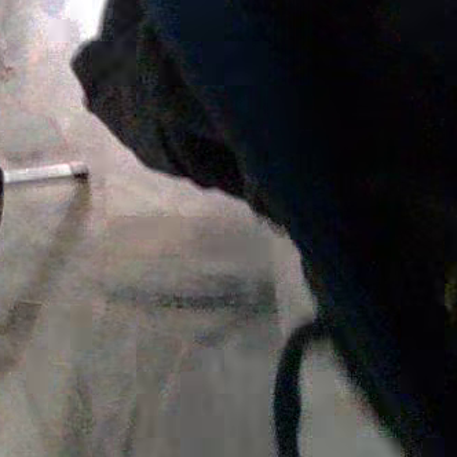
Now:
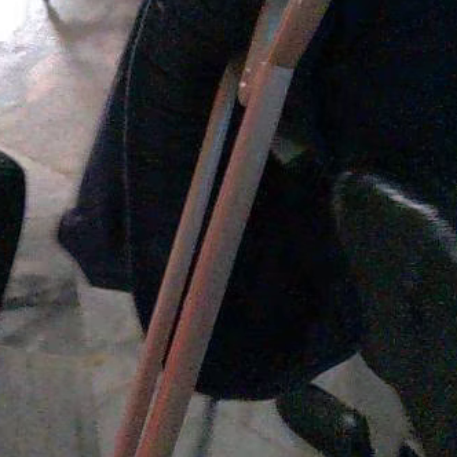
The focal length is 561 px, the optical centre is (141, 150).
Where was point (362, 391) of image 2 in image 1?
out of view
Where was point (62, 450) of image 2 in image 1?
out of view
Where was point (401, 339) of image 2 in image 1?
on the gripper
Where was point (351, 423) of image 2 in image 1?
out of view
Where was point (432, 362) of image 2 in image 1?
on the gripper
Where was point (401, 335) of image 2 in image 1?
on the gripper
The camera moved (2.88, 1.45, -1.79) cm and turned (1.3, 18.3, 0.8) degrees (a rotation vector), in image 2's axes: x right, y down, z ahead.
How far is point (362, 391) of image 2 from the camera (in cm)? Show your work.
Same point in image 1: out of view, so can't triangulate
Depth by eye ≈ 73.8 cm
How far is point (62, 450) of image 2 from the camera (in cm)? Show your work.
Same point in image 1: out of view, so can't triangulate
Depth by eye ≈ 71.1 cm
